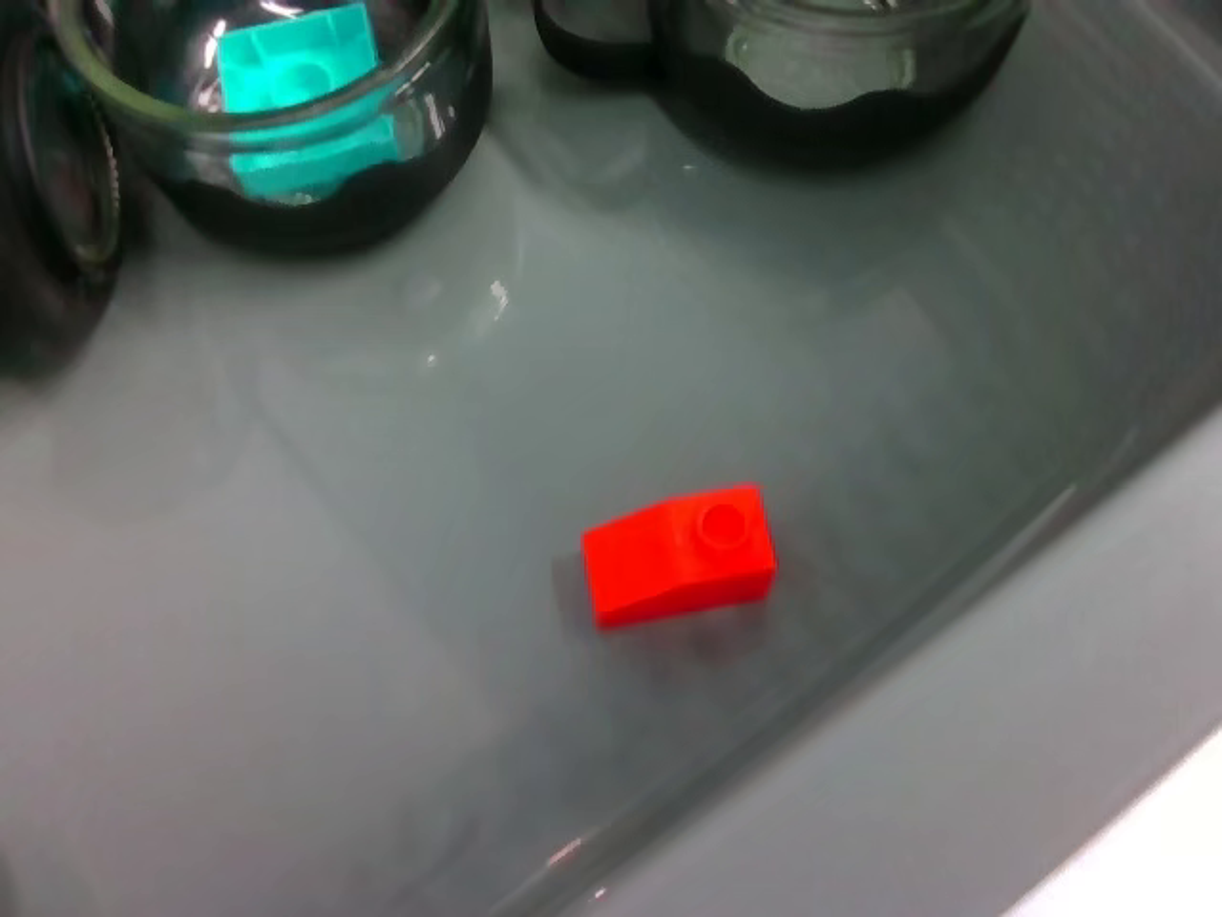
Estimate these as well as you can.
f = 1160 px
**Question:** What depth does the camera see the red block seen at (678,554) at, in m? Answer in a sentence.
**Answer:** Relative to the camera, the red block seen at (678,554) sits at a depth of 0.193 m.

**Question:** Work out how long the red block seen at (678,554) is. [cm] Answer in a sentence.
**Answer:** Measured end to end, the red block seen at (678,554) is approximately 3.3 cm.

